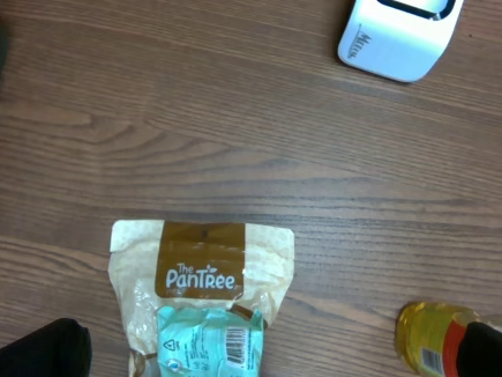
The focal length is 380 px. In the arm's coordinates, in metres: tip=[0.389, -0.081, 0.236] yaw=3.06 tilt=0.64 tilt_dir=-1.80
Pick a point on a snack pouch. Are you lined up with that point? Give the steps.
Snack pouch: at (202, 275)
Going straight down, the gripper lands at: (235, 296)
Error right in the picture ≈ -0.026 m
Error up in the picture ≈ 0.016 m
Picture right, in the arm's axes = (cos(yaw), sin(yaw)) = (cos(3.06), sin(3.06)) = (-0.997, 0.082)
Picture up, in the arm's axes = (-sin(yaw), cos(yaw)) = (-0.082, -0.997)
Move = error right × picture right + error up × picture up = -0.026 × (-0.997, 0.082) + 0.016 × (-0.082, -0.997) = (0.025, -0.018) m
Target = tip + move = (0.389, -0.081) + (0.025, -0.018) = (0.414, -0.099) m
Distance to move = √(0.025² + (-0.018)²) = 0.031 m
Lined up (within 0.02 m)? 0.031 ≥ 0.02, so no
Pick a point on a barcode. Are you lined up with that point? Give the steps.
Barcode: at (235, 335)
Going straight down, the gripper lands at: (235, 296)
Error right in the picture ≈ 0.000 m
Error up in the picture ≈ -0.027 m
Picture right, in the arm's axes = (cos(yaw), sin(yaw)) = (cos(3.06), sin(3.06)) = (-0.997, 0.082)
Picture up, in the arm's axes = (-sin(yaw), cos(yaw)) = (-0.082, -0.997)
Move = error right × picture right + error up × picture up = 0.000 × (-0.997, 0.082) + (-0.027) × (-0.082, -0.997) = (0.002, 0.027) m
Target = tip + move = (0.389, -0.081) + (0.002, 0.027) = (0.391, -0.054) m
Distance to move = √(0.002² + 0.027²) = 0.027 m
Lined up (within 0.02 m)? 0.027 ≥ 0.02, so no
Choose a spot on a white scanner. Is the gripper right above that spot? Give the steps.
White scanner: at (397, 35)
Going straight down, the gripper lands at: (235, 296)
Error right in the picture ≈ 0.133 m
Error up in the picture ≈ 0.223 m
Picture right, in the arm's axes = (cos(yaw), sin(yaw)) = (cos(3.06), sin(3.06)) = (-0.997, 0.082)
Picture up, in the arm's axes = (-sin(yaw), cos(yaw)) = (-0.082, -0.997)
Move = error right × picture right + error up × picture up = 0.133 × (-0.997, 0.082) + 0.223 × (-0.082, -0.997) = (-0.151, -0.211) m
Target = tip + move = (0.389, -0.081) + (-0.151, -0.211) = (0.238, -0.292) m
Distance to move = √((-0.151)² + (-0.211)²) = 0.259 m
Lined up (within 0.02 m)? 0.259 ≥ 0.02, so no
